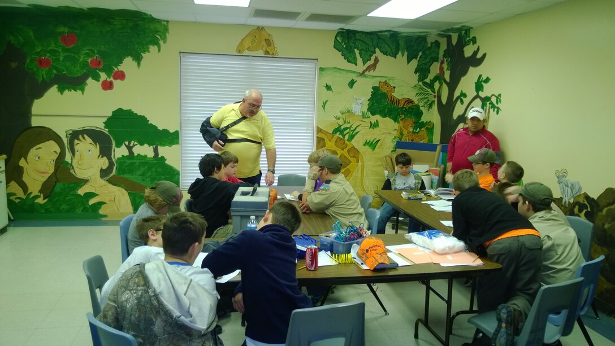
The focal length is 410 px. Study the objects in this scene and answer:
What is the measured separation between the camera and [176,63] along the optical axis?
5.79 meters

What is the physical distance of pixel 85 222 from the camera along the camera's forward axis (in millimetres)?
5828

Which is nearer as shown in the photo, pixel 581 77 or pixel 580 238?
pixel 580 238

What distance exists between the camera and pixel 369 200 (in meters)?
4.09

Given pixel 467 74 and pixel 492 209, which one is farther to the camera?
pixel 467 74

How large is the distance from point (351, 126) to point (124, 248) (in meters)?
4.18

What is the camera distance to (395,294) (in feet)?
12.8

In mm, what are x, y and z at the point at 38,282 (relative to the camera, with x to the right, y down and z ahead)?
(-2595, 1056, 3932)

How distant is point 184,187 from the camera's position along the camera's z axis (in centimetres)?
614

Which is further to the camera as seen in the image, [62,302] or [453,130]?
[453,130]

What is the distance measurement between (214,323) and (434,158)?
4661 mm

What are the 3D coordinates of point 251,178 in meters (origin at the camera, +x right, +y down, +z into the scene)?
(-0.63, 0.06, 4.63)

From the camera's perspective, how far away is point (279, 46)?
5984 millimetres

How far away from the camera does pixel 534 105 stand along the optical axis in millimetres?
4566

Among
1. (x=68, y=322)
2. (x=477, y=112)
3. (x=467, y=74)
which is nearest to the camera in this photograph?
(x=68, y=322)

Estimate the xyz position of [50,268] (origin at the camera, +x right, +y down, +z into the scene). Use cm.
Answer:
(-268, 100, 425)

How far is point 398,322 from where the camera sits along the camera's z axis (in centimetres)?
342

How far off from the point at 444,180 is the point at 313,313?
15.2ft

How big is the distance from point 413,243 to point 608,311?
2.08m

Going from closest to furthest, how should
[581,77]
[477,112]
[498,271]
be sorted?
[498,271]
[581,77]
[477,112]

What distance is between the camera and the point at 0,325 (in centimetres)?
318

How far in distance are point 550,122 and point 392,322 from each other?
2.76m

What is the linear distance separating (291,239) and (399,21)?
4.10 meters
